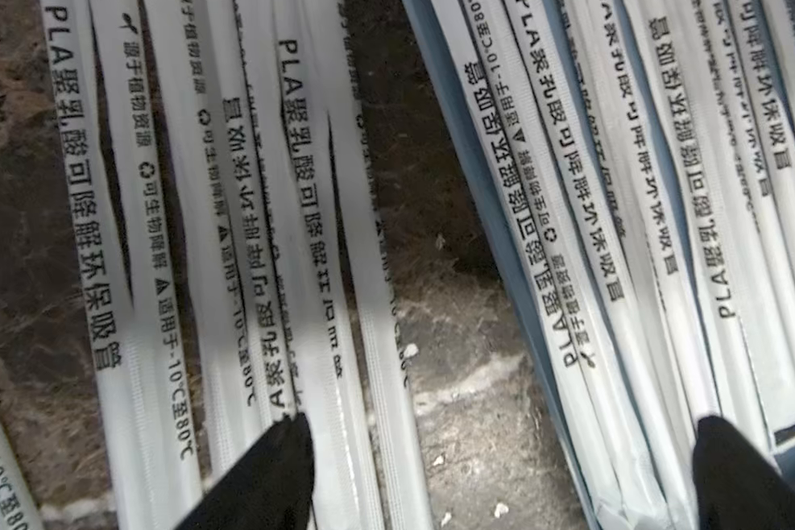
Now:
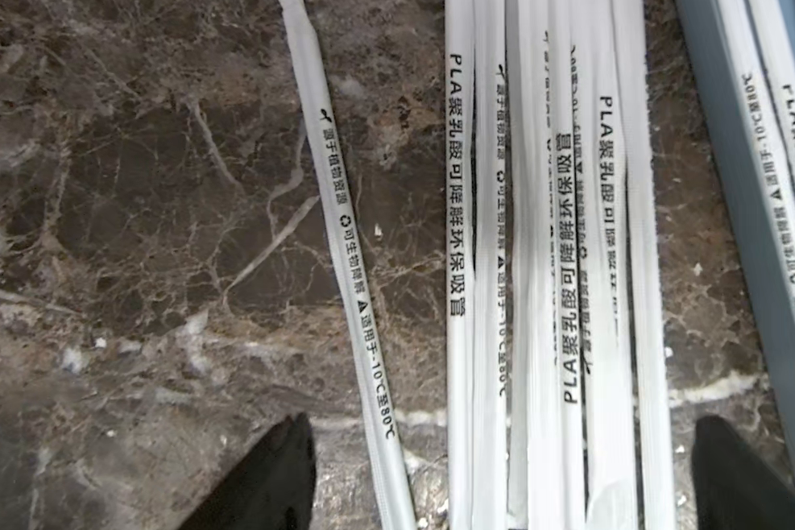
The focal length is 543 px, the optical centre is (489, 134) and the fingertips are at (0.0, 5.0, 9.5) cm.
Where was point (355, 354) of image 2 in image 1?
out of view
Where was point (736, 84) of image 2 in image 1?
[452, 3]
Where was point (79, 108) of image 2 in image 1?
out of view
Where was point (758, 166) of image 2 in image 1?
[487, 105]
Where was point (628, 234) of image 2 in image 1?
[339, 216]
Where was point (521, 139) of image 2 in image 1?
[166, 115]
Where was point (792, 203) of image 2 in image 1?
[541, 143]
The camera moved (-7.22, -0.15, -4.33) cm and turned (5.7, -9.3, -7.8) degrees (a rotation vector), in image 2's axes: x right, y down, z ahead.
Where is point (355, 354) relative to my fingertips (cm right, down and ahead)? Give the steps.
Match in image 1: out of view, so can't triangulate
Depth by eye ≈ 19.4 cm
Right of the camera ≈ -4.8 cm
Down from the camera ≈ 7.4 cm
From the fingertips = (right, down, depth) − fingertips = (-4.8, 7.4, 19.4) − (0.0, 5.0, 9.5) = (-4.8, 2.4, 9.9) cm
If I closed now, would that point be between the fingertips? no
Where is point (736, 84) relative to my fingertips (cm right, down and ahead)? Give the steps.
Match in image 1: (452, 3)
Lens distortion: small
With the camera's turn undone = (452, 3) rotated by (-5.7, 9.3, 7.8) degrees = (554, 61)
Disparity in x = 554 − 736 = -182 px
Pixels from centre = 554 − 489 = 65 px
Depth = (focal length × move right − pixels from centre × move ahead) ÷ disparity = (543 × (-7.22) − 65 × (-4.33)) ÷ (-182) = (-3920.46 − (-281.45)) ÷ (-182) = -3639.01 ÷ (-182) = 20.0 cm
Right of the camera = (x − centre x) × depth ÷ focal length = (736 − 489) × 20.0 ÷ 543 = 9.1 cm
Down from the camera = (y − centre y) × depth ÷ focal length = (84 − 134) × 20.0 ÷ 543 = -1.8 cm
From the fingertips = (right, down, depth) − fingertips = (9.1, -1.8, 20.0) − (0.0, 5.0, 9.5) = (9.1, -6.8, 10.5) cm
If I closed now, would that point be between the fingertips? no
